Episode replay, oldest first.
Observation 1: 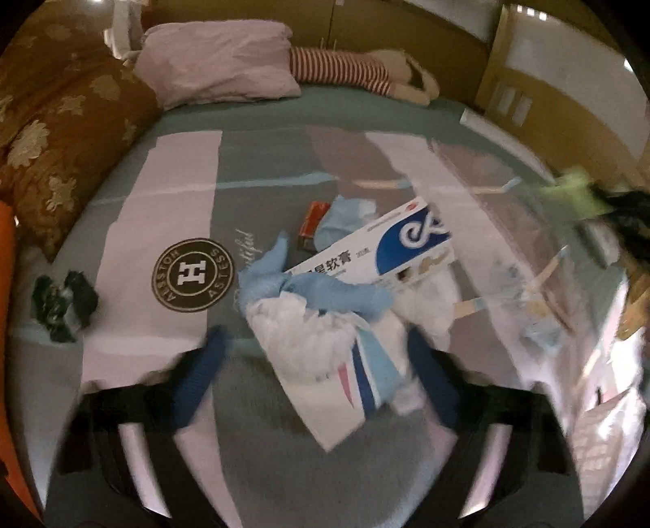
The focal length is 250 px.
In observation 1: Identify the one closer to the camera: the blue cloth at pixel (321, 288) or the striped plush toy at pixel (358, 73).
the blue cloth
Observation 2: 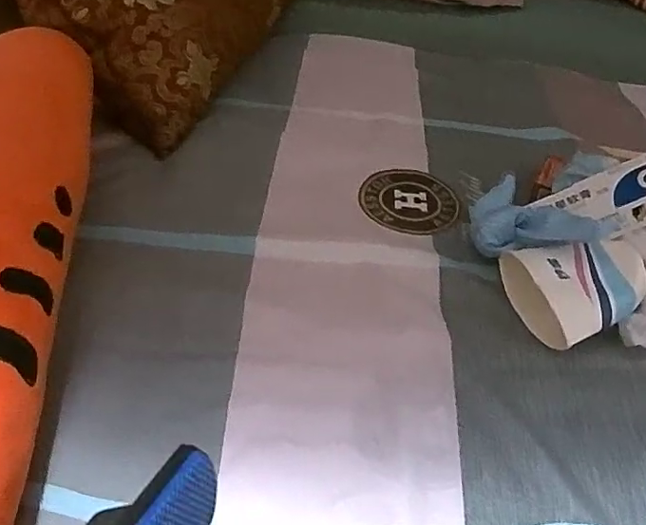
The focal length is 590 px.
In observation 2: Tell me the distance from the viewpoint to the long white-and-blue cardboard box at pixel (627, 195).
0.379 m
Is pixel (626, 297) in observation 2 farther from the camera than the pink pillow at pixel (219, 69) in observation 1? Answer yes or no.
no
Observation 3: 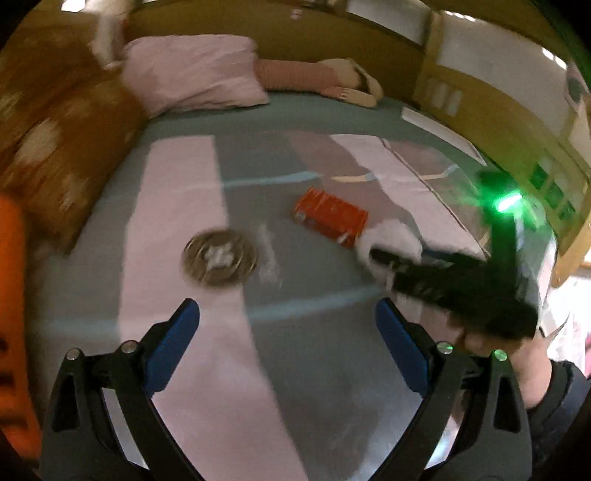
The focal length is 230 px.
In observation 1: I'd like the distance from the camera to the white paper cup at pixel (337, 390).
0.133 m
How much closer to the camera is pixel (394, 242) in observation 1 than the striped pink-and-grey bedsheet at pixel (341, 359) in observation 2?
0.188 m
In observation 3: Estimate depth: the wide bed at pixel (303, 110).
0.634 m
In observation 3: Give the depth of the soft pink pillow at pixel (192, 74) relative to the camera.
0.505 m
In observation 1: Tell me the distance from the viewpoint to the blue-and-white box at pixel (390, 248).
0.163 m
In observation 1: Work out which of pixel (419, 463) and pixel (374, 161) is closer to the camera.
pixel (419, 463)
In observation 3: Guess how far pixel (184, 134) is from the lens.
0.427 m
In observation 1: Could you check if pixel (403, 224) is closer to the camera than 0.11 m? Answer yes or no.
no
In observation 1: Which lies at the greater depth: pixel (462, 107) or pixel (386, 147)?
pixel (462, 107)
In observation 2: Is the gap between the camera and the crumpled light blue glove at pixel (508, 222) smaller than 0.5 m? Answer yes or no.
yes
